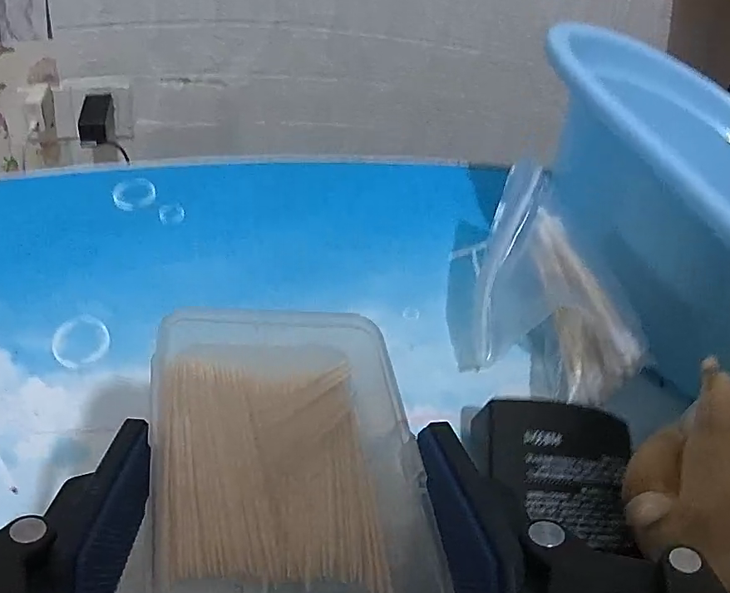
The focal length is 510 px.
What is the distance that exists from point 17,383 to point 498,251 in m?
0.178

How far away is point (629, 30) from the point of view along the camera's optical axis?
664mm

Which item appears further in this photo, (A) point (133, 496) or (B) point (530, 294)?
(B) point (530, 294)

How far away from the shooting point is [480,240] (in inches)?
9.47

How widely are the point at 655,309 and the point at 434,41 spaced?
585 millimetres

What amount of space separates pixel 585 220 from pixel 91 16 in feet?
2.007

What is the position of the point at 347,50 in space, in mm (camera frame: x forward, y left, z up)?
(633, 14, 331)

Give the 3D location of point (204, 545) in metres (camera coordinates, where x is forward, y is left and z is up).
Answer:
(0.093, 0.032, -0.052)

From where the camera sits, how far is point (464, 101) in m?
0.736

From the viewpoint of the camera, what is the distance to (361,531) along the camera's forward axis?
0.108m

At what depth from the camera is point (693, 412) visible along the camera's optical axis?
121mm

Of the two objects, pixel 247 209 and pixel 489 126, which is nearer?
pixel 247 209

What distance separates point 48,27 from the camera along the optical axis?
0.492 meters

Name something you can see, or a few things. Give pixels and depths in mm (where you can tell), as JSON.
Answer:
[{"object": "black box", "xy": [562, 473], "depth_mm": 139}, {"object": "blue basin", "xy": [678, 206], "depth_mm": 148}, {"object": "sky-print table", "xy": [15, 273], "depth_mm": 166}, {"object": "tan plush toy", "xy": [713, 473]}]

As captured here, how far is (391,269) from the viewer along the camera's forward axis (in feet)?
0.698

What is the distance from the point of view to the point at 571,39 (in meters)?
0.224

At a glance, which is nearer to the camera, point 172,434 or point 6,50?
point 172,434

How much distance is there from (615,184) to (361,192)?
11.9cm
